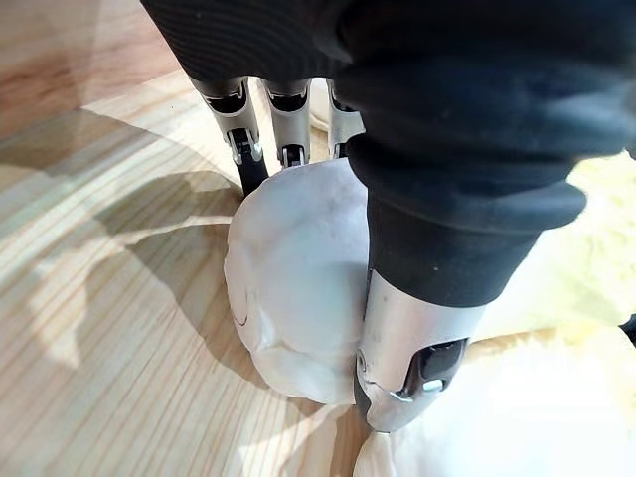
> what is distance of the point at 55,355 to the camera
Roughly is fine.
0.10m
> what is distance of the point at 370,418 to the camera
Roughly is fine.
0.09m
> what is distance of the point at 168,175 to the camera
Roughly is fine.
0.17m
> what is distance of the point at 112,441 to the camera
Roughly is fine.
0.09m
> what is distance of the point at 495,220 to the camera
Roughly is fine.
0.05m
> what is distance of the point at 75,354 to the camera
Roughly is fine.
0.10m
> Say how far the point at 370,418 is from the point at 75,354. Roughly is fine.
0.10m
